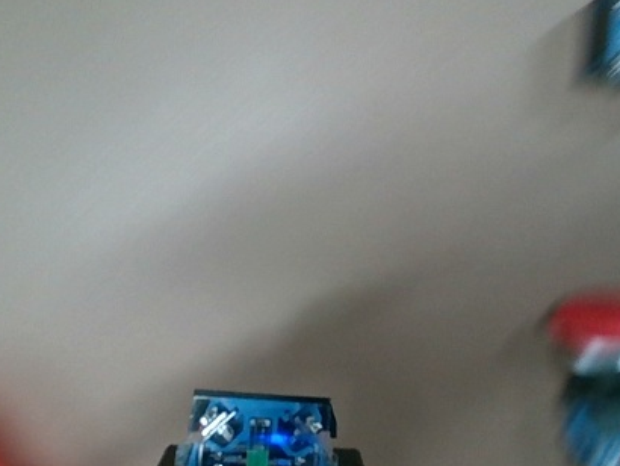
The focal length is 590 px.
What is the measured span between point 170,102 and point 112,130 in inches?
1.03

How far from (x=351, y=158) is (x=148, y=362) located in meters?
0.122

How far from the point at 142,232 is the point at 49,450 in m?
0.104

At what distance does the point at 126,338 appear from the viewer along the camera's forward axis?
246 millimetres

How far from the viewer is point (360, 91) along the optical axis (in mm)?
243

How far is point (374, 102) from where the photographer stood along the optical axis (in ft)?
0.799

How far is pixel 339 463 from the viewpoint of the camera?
0.145 m

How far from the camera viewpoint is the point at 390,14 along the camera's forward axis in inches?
9.49

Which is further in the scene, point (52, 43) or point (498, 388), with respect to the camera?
point (498, 388)

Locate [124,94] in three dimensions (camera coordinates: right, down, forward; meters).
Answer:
(-0.075, -0.056, 0.237)

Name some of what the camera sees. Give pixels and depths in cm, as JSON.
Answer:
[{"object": "button", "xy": [605, 319], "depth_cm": 23.7}]

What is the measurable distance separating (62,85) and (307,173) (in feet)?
0.343

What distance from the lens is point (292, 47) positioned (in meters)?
0.240

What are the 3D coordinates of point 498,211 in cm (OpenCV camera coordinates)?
(8.0, -0.9, 25.1)

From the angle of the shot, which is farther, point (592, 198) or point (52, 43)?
point (592, 198)

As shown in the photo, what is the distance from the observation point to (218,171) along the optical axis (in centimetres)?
24.2

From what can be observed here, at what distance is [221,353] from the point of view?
0.817 ft
